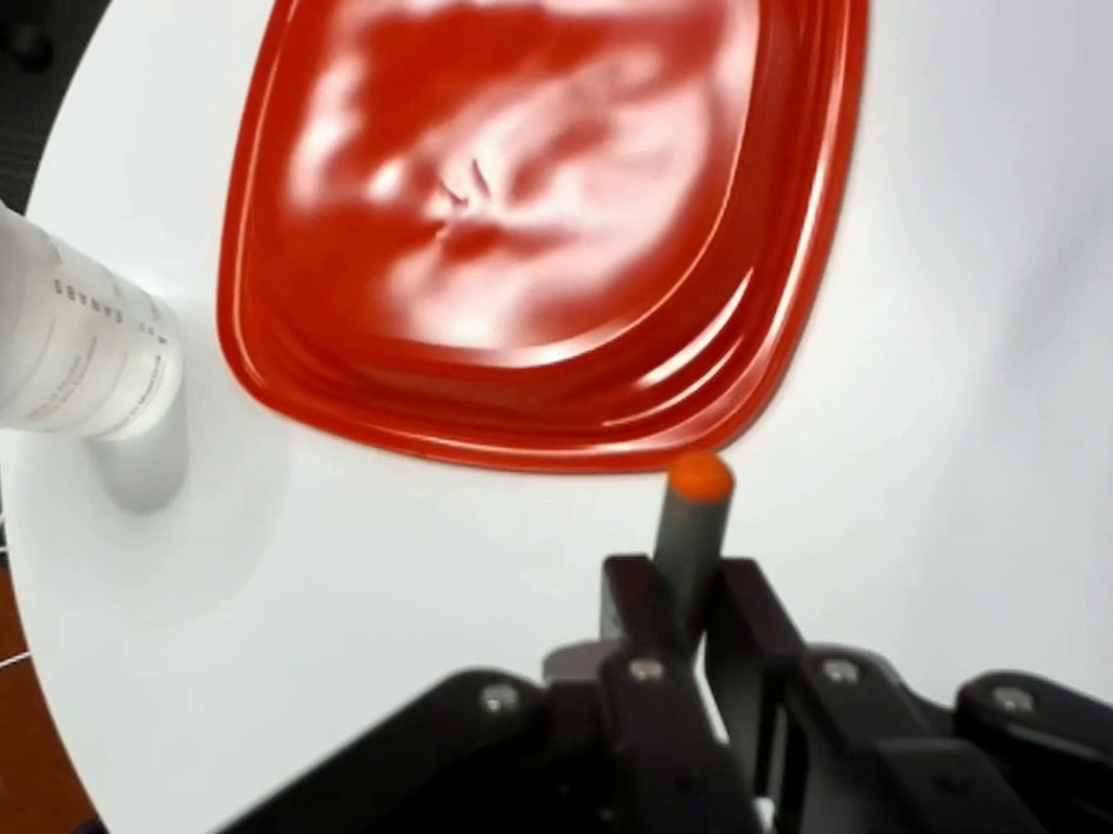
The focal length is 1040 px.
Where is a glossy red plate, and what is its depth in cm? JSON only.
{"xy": [542, 171], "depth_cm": 36.7}
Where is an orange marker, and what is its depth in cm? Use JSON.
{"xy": [699, 485], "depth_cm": 15.4}
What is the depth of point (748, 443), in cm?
35.0
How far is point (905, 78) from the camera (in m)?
0.34
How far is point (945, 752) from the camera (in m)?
0.10
